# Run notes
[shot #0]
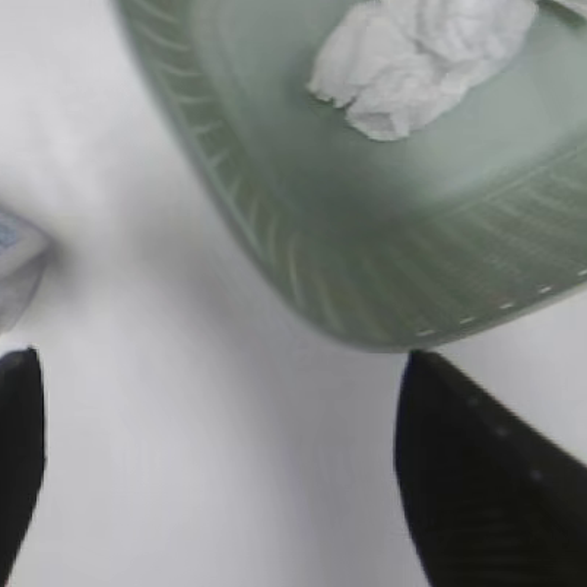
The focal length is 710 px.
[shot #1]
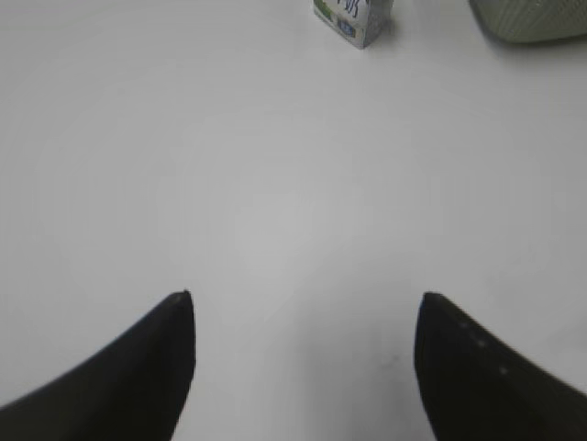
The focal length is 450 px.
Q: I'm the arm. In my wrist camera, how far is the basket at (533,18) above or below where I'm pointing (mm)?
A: Up: 86 mm.
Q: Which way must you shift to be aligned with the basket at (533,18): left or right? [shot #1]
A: Right.
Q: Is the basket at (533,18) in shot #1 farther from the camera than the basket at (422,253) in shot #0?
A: Yes.
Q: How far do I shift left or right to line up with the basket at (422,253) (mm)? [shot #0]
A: Right: 71 mm.
